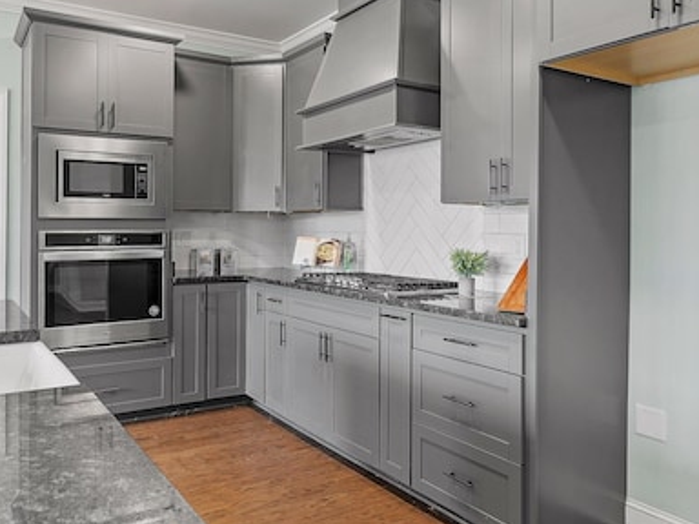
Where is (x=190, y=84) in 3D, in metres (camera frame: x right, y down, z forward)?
(-1.10, -1.22, 4.30)

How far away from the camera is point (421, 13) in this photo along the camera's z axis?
318 centimetres

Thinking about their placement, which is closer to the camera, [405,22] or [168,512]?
[168,512]

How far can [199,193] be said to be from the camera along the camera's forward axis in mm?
4384

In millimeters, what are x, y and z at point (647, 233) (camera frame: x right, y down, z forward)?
(1163, -116, 2593)

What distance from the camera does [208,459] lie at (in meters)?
3.38

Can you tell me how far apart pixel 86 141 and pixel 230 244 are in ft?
4.63

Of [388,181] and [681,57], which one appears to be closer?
[681,57]

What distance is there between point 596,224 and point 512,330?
55cm

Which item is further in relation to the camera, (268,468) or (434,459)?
(268,468)

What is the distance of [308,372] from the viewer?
143 inches

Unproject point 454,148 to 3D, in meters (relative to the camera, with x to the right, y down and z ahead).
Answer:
(0.47, -0.52, 2.90)

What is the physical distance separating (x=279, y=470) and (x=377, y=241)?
1.51 m

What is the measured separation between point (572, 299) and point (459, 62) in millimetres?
1162

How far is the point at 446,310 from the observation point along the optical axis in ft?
8.60

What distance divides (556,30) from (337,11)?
188 cm

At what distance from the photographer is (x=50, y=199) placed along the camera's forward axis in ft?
11.8

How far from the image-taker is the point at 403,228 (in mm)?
3841

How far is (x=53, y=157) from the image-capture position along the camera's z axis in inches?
141

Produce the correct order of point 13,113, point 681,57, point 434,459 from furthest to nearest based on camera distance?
1. point 13,113
2. point 434,459
3. point 681,57

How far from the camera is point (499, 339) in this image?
2.43m

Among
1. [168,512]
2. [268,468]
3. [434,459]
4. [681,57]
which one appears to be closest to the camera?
[168,512]

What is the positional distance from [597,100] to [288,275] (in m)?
2.34
